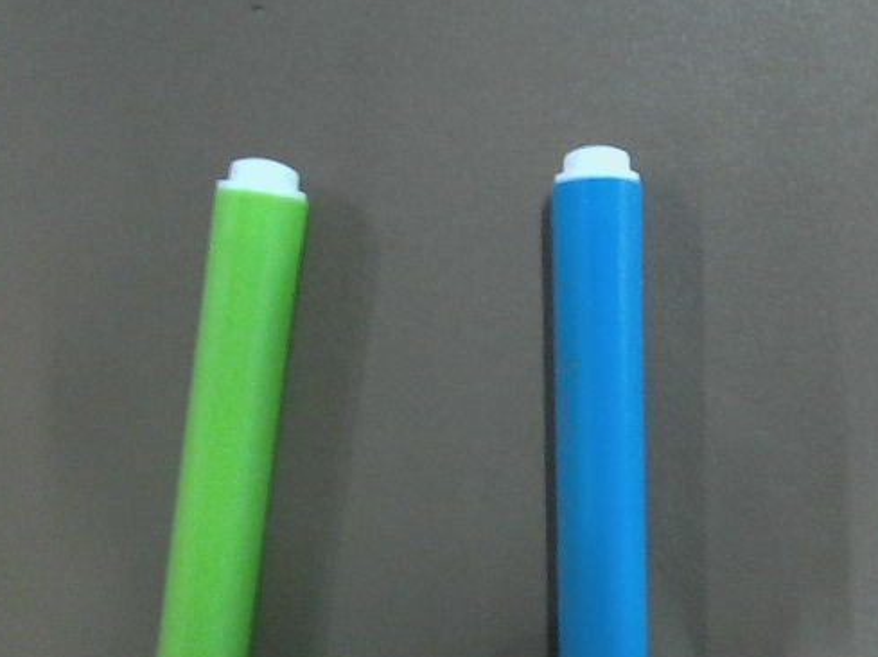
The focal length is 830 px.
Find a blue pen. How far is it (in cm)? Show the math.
Location: (602, 623)
Edges: (557, 430), (641, 429)
Apparent size = sqrt((641 - 557)**2 + (430 - 429)**2) = 84 px
Physical size ~ 1.5 cm
Distance = focal length * physical size / apparent size = 830 * 1.5 / 84 = 14.8 cm
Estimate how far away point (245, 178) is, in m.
0.147
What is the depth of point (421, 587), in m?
0.154
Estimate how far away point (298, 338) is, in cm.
15.5
